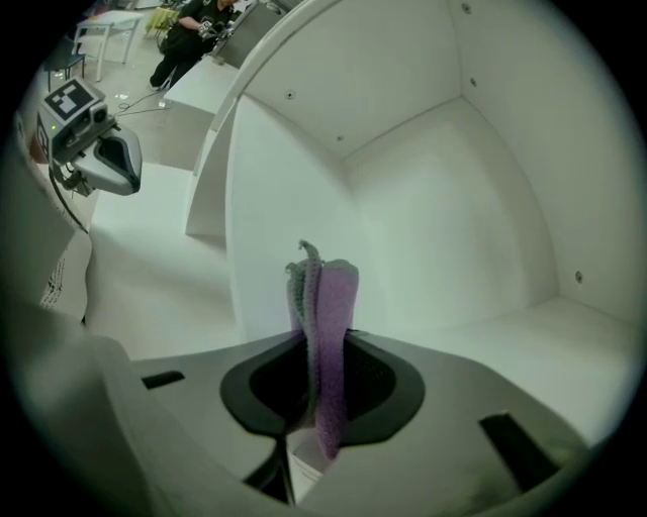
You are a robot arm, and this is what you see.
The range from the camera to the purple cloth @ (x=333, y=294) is 95 mm.
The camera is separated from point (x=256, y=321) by 105 mm.
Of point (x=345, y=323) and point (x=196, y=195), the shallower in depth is point (x=345, y=323).
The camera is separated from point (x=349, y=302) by 96 mm.
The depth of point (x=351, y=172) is 311 mm.
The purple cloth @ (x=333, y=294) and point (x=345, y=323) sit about 20 mm from each other.
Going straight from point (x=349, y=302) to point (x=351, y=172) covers 309 mm.
